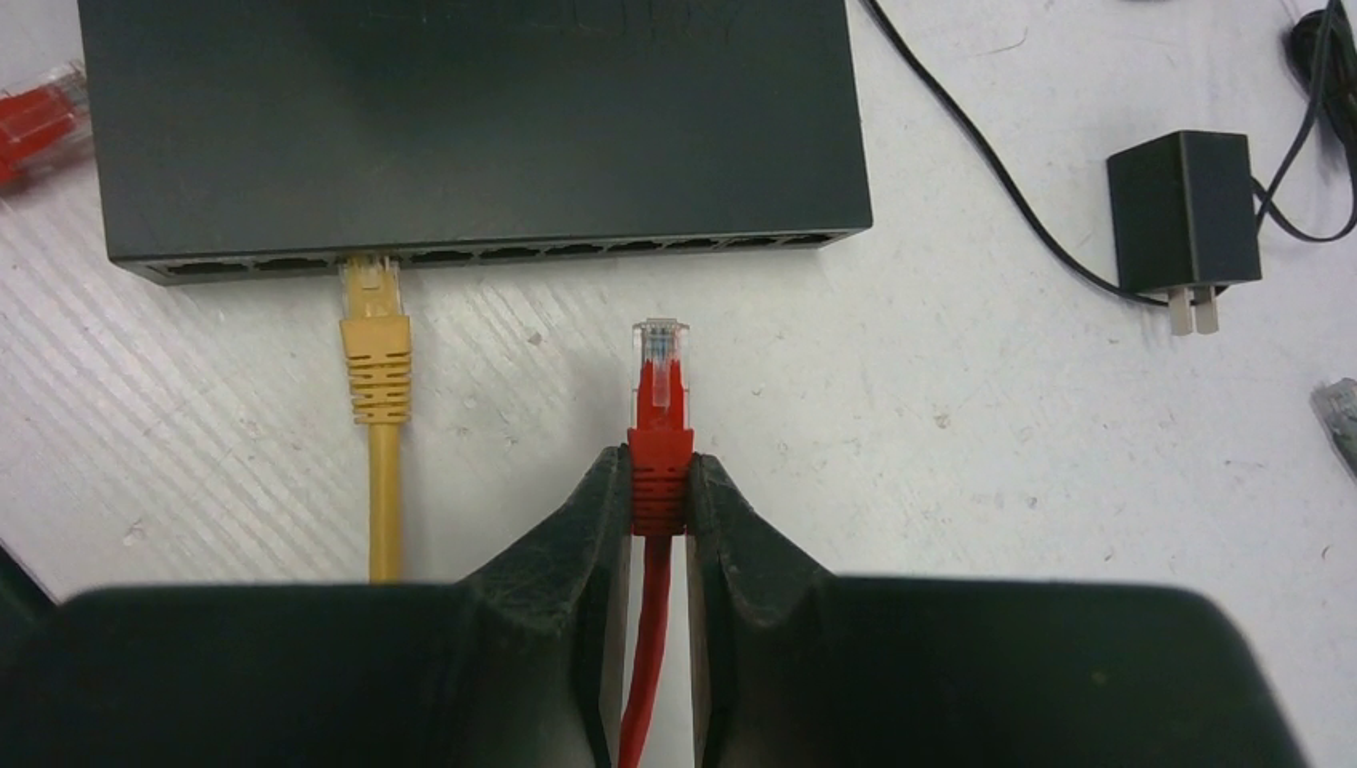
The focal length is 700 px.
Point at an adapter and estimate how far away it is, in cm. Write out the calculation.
Location: (1180, 180)
Edge pixels: (1176, 133), (1195, 329)
Size in pixels = sqrt((1195 - 1176)^2 + (329 - 133)^2) = 197 px
Actual size ≈ 6.6 cm
Distance from the camera = focal length * actual size / size in pixels = 700 * 6.6 / 197 = 23.5 cm
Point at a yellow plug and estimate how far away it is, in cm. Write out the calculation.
Location: (380, 352)
Edge pixels: (367, 255), (401, 548)
Size in pixels = sqrt((401 - 367)^2 + (548 - 255)^2) = 295 px
Actual size ≈ 6.2 cm
Distance from the camera = focal length * actual size / size in pixels = 700 * 6.2 / 295 = 14.7 cm
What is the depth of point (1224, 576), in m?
0.247
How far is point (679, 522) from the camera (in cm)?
13.7
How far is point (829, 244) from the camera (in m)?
0.187
